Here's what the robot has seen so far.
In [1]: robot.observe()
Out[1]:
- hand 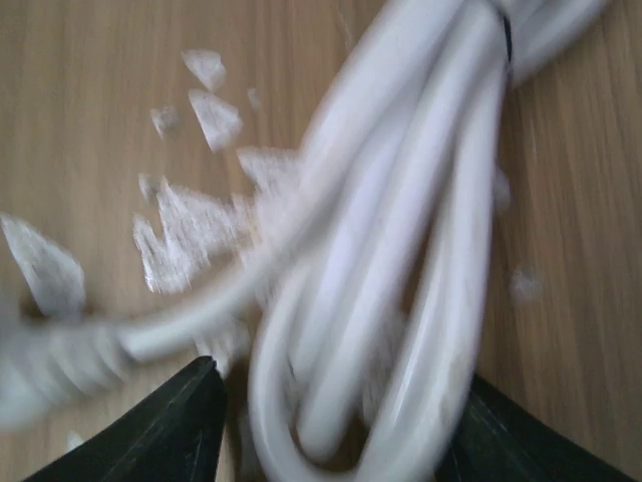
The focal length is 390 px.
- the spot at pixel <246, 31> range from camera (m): 0.119
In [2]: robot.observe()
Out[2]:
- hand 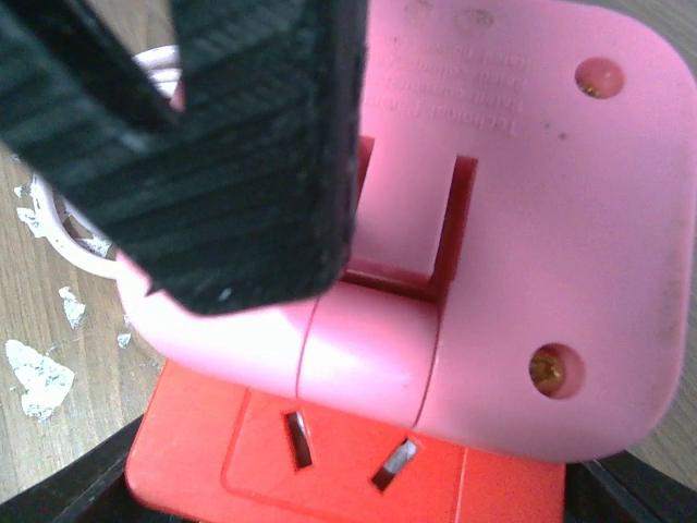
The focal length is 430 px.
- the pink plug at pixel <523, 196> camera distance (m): 0.049
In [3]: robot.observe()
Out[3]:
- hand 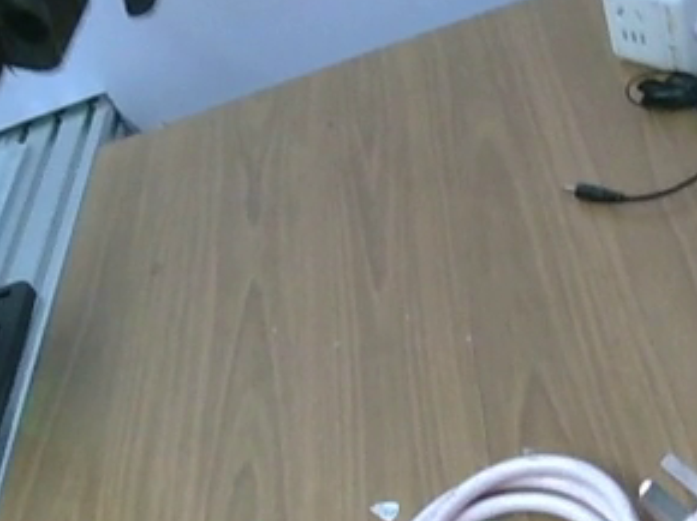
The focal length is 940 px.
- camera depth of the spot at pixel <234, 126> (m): 0.655
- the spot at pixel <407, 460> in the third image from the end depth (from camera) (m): 0.077
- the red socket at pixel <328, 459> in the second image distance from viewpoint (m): 0.054
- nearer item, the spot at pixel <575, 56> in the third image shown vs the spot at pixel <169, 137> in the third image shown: spot at pixel <575, 56> in the third image shown
